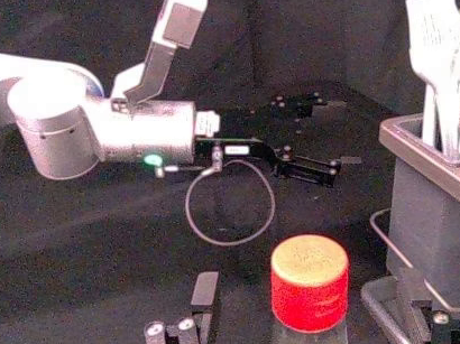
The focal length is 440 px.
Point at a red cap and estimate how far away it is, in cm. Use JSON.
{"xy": [310, 266], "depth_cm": 16.2}
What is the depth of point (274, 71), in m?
0.877
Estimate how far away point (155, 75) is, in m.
0.344
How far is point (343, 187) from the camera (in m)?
0.528
